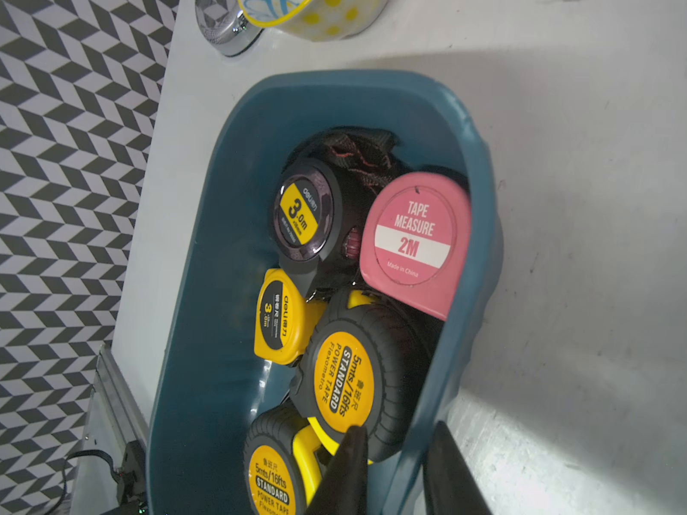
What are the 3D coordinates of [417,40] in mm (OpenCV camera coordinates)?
(44, -117, 167)

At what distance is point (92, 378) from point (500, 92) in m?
0.674

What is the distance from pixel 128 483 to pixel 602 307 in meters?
0.480

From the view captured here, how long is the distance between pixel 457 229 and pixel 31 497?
2.628ft

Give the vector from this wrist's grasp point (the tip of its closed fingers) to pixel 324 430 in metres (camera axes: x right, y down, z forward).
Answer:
(-0.023, 0.024, 0.045)

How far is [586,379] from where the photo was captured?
10.2 cm

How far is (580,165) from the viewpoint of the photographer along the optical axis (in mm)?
110

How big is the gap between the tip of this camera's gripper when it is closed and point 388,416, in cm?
2.4

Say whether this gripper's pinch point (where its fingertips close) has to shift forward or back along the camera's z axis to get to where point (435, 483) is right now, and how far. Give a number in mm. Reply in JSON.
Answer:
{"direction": "back", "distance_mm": 28}

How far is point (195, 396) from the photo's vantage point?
0.667 feet

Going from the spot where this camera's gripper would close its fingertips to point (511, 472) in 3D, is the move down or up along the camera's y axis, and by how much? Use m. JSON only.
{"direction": "down", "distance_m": 0.033}

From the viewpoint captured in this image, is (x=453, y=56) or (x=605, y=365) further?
(x=453, y=56)

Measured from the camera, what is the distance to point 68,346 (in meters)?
0.481

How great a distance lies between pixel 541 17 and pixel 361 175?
0.105m

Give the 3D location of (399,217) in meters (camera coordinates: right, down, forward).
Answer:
(0.025, -0.015, 0.121)

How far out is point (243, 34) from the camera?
290 mm

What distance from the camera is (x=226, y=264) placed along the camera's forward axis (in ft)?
0.633

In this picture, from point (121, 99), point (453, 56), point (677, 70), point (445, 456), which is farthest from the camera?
point (121, 99)

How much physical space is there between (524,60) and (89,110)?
50.2 cm

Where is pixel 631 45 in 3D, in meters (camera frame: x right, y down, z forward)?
(0.112, -0.077, 0.104)

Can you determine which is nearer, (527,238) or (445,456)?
(445,456)

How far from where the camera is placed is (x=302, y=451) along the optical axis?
149 mm

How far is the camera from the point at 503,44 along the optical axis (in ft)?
0.446

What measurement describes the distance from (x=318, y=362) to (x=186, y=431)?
0.125 m

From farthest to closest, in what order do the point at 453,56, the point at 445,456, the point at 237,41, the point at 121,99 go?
the point at 121,99, the point at 237,41, the point at 453,56, the point at 445,456

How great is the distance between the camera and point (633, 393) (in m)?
0.093
